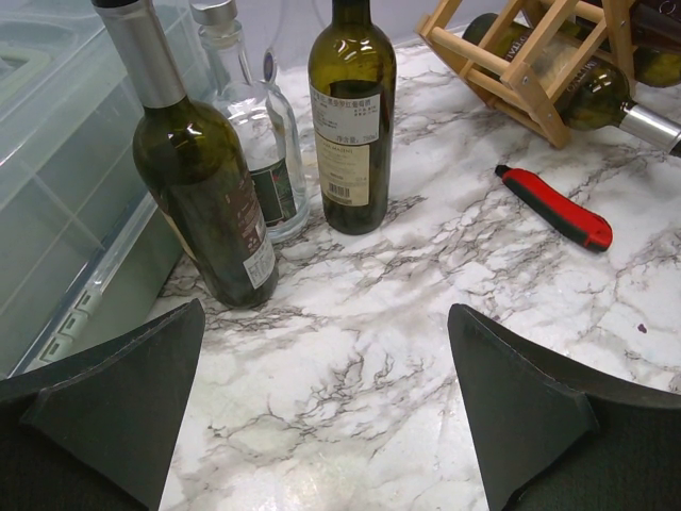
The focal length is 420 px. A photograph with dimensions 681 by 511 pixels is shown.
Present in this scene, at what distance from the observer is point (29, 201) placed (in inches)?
10.69

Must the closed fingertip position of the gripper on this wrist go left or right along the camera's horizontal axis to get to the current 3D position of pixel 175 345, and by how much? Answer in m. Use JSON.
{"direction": "left", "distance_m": 0.044}

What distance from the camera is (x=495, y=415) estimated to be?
0.347ft

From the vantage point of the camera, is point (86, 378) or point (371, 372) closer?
point (86, 378)

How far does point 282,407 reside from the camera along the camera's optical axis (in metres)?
0.368

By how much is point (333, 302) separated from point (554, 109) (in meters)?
0.339

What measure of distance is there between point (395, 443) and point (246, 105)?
31.7 centimetres

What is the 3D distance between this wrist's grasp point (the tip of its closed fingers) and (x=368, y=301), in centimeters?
28.0

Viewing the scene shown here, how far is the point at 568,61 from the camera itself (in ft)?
1.462

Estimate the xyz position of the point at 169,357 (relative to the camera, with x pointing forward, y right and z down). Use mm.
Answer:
(120, -50, 28)

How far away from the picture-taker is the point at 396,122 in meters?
0.591

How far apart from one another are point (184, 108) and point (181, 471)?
28.4 centimetres

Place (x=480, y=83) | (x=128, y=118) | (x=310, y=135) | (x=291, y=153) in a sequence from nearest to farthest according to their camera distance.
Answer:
(x=128, y=118) → (x=291, y=153) → (x=480, y=83) → (x=310, y=135)

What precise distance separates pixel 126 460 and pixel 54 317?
0.257m

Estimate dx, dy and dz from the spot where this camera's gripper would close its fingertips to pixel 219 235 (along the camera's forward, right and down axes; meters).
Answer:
(0.177, -0.091, -0.038)

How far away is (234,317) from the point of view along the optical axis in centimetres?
42.2

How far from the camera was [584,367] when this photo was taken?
0.089 meters

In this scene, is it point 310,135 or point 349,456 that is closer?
point 349,456

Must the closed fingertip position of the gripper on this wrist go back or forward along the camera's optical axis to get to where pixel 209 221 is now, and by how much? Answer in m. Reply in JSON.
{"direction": "forward", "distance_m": 0.163}

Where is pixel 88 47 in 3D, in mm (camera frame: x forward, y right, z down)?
(329, -204, -170)

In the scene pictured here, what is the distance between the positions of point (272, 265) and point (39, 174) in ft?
0.648

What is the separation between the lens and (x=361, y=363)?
1.275 ft

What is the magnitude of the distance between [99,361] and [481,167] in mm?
516

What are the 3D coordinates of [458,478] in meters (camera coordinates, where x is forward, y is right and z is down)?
(0.330, 0.091, 0.174)

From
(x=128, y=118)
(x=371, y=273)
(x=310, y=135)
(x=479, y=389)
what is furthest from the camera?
(x=310, y=135)

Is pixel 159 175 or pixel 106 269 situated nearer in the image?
pixel 159 175

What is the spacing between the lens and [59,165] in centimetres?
29.0
